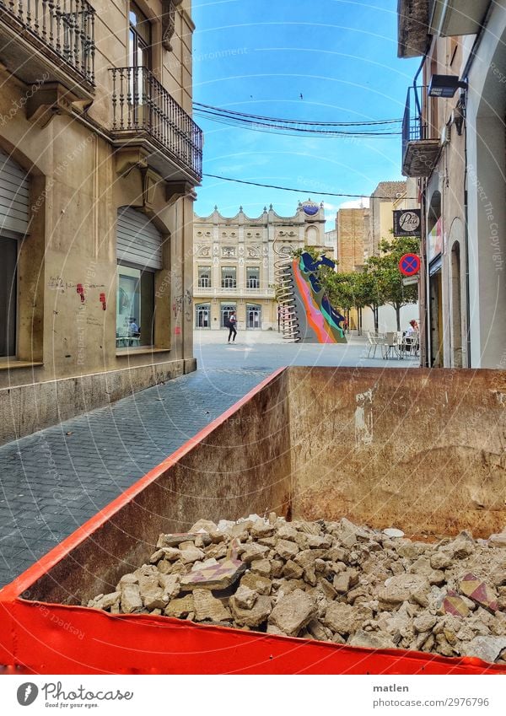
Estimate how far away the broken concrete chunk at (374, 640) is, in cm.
249.6
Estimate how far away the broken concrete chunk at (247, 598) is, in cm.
237.7
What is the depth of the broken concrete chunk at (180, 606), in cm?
230.7
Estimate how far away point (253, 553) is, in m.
2.90
